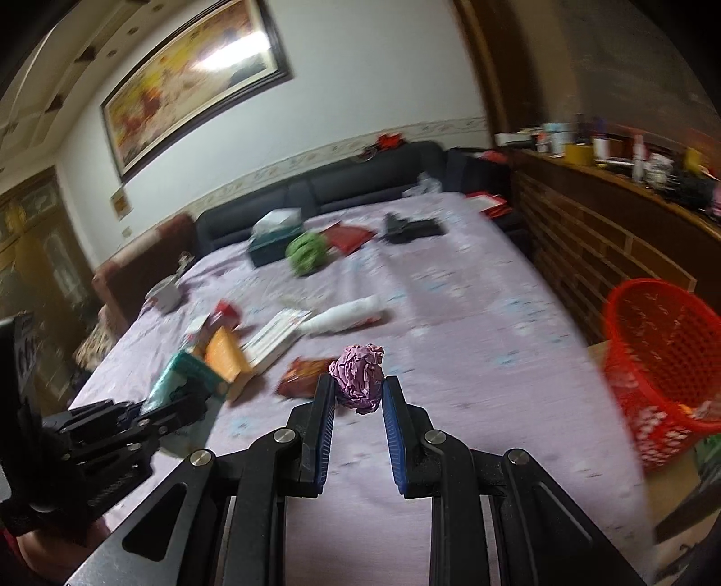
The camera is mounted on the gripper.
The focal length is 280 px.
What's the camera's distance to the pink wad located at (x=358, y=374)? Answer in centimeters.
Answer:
Roughly 11 cm from the viewpoint.
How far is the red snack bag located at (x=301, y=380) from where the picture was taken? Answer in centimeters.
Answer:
The depth is 24 cm.
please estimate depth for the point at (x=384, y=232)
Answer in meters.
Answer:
Somewhere near 0.54 m.
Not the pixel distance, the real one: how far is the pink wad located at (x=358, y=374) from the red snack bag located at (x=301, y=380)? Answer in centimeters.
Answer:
Straight line: 14 cm.
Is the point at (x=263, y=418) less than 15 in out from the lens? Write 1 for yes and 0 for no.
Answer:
1
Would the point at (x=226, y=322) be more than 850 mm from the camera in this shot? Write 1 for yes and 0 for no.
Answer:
0
